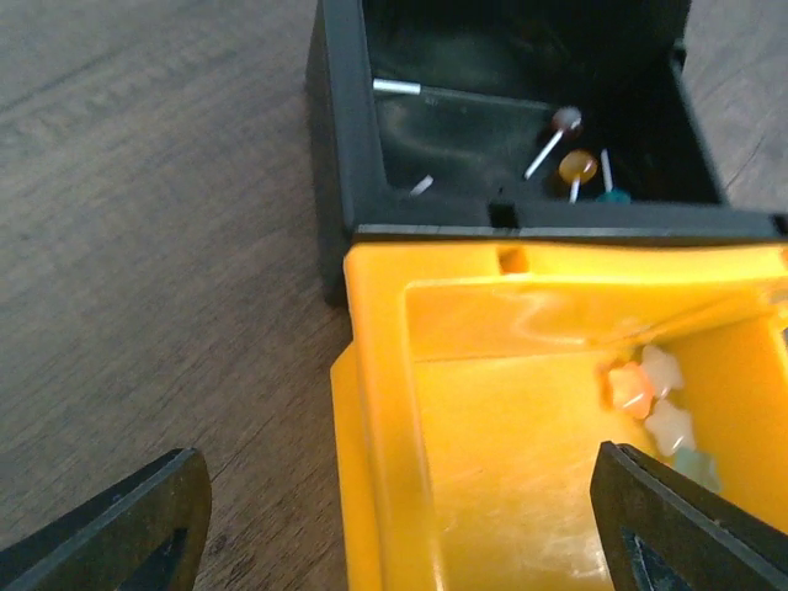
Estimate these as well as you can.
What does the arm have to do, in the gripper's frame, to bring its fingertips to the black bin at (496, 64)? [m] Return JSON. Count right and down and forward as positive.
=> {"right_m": 0.043, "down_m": -0.077, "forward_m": 0.165}
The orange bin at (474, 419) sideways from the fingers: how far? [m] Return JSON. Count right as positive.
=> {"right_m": 0.026}
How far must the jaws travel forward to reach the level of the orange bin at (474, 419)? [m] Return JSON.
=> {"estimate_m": 0.066}
